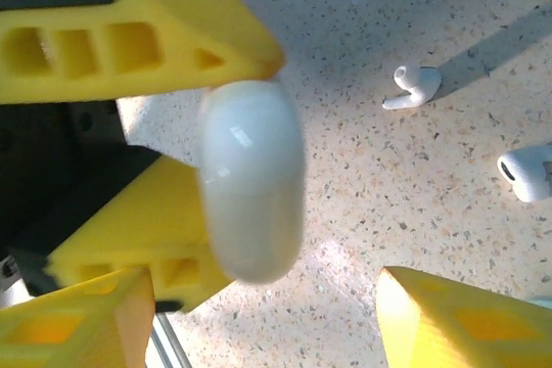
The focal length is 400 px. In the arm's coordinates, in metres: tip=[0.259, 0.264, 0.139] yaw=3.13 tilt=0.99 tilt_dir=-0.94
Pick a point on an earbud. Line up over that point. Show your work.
Earbud: pixel (422, 81)
Spot straight below the gripper: (265, 287)
Error right in the picture ~ 0.003 m
Error up in the picture ~ 0.087 m
Picture right, in the arm's axes = (cos(yaw), sin(yaw)) = (cos(3.13), sin(3.13)) = (-1.000, 0.012)
Picture up, in the arm's axes = (-sin(yaw), cos(yaw)) = (-0.012, -1.000)
Move = error right * picture right + error up * picture up = 0.003 * (-1.000, 0.012) + 0.087 * (-0.012, -1.000) = (-0.004, -0.087) m
Goal = tip + move = (0.259, 0.264) + (-0.004, -0.087) = (0.255, 0.177) m
Length of the move = sqrt((-0.004)**2 + (-0.087)**2) = 0.087 m
Lined up already (within 0.02 m)? 0.087 >= 0.02, so no
